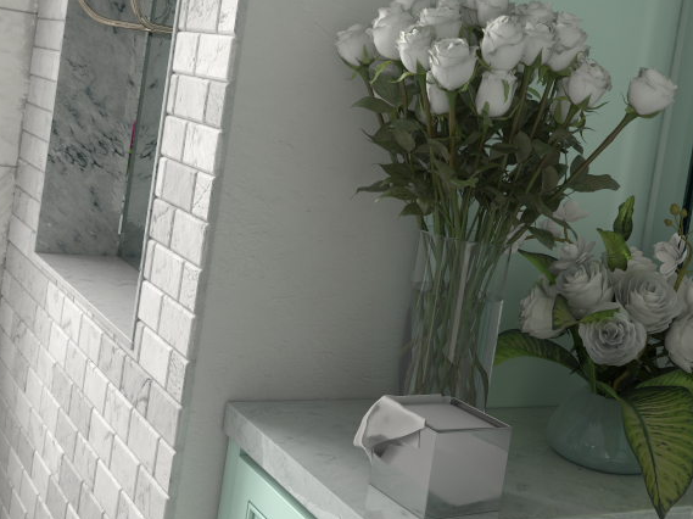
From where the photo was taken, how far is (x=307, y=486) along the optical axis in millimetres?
1381

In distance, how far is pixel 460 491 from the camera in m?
1.31

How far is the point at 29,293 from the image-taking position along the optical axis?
2391 millimetres

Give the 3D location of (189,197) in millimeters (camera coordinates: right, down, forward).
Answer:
(-232, -92, 1600)

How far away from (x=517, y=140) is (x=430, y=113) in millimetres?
118

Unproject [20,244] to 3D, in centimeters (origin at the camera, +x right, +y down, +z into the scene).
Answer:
(-75, -4, 250)

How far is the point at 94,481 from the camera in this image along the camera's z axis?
1.91 m

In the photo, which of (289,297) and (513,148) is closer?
(513,148)

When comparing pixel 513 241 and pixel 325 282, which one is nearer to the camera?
pixel 513 241

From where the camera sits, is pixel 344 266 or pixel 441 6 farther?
pixel 344 266

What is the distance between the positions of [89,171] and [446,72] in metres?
1.31

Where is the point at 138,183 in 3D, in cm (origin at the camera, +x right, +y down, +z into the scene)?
(-46, -17, 237)

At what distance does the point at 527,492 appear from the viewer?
1.42 meters

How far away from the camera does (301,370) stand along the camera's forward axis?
1.66 m

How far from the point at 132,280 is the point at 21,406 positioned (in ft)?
1.33

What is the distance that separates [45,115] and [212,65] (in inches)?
37.7

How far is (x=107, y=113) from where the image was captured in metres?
2.37

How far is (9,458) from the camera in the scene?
2438 mm

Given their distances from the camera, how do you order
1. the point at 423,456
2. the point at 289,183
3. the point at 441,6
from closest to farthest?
the point at 423,456 < the point at 441,6 < the point at 289,183

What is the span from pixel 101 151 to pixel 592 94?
1.37 m

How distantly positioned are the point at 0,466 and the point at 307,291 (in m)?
1.20

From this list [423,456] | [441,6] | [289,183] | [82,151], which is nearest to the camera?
[423,456]

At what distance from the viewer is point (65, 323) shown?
213cm
